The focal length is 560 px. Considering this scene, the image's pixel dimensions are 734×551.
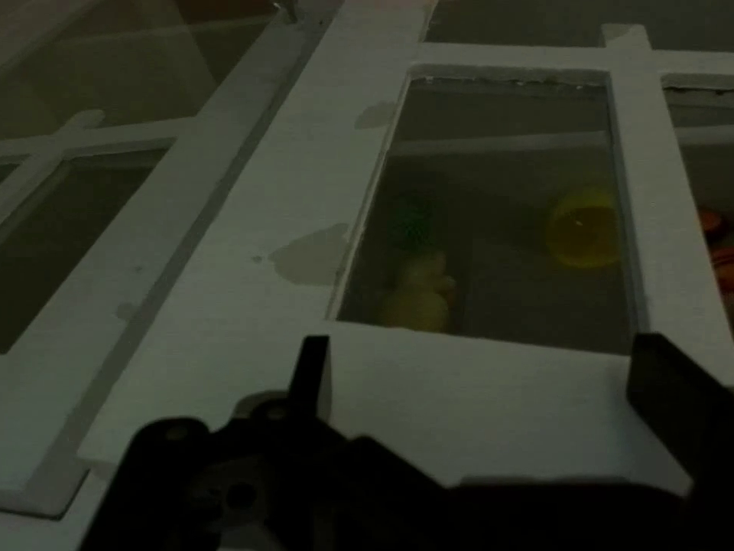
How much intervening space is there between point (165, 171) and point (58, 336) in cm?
13.4

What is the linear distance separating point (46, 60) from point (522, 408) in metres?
0.740

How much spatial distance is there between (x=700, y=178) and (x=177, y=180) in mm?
336

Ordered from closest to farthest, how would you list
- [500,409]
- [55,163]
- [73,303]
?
1. [500,409]
2. [73,303]
3. [55,163]

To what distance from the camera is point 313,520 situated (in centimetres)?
9.9

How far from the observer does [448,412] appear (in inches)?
6.36

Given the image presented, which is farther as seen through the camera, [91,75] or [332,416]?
[91,75]

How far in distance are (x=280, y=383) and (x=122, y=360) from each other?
0.115 meters

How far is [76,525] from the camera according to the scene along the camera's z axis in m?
0.216

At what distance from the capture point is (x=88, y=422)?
0.236 meters

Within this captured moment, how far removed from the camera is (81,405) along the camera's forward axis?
0.773ft

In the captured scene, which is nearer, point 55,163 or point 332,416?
point 332,416

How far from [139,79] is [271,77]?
0.708 ft

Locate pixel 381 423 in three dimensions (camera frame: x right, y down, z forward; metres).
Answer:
(0.004, 0.043, 0.161)

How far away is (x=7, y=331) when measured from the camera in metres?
0.298

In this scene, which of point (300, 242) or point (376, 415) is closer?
point (376, 415)

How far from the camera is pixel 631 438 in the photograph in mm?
150

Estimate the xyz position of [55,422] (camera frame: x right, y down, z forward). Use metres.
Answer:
(-0.127, 0.060, 0.231)

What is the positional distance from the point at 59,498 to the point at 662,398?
218 mm

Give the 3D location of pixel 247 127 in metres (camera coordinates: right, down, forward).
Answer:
(-0.081, -0.101, 0.384)

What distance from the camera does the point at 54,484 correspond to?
22.1 cm

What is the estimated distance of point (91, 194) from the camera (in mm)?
392

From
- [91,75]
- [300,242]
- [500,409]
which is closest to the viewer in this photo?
[500,409]
